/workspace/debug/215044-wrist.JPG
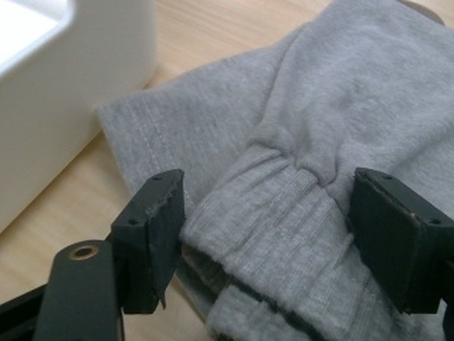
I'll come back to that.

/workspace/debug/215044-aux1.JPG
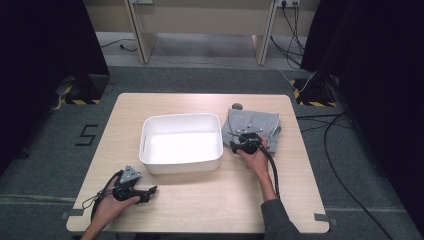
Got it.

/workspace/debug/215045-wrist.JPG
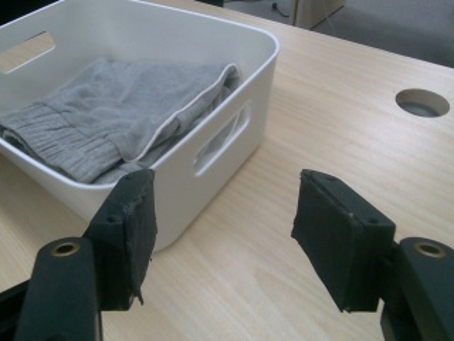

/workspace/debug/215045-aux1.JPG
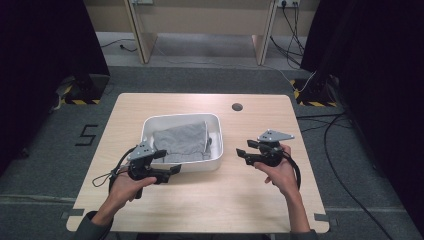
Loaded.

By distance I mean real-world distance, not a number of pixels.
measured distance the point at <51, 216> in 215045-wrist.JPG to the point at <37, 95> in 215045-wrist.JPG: 7.0 in
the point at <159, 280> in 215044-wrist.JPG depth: 2.9 in
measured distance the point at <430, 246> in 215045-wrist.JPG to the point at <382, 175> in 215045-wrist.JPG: 9.0 in
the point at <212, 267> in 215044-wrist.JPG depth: 3.4 in
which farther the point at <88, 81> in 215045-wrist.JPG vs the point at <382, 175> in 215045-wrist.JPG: the point at <88, 81> in 215045-wrist.JPG
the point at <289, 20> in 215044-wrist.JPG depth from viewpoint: 7.9 in
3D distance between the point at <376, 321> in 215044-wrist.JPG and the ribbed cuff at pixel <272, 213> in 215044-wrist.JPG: 1.5 in
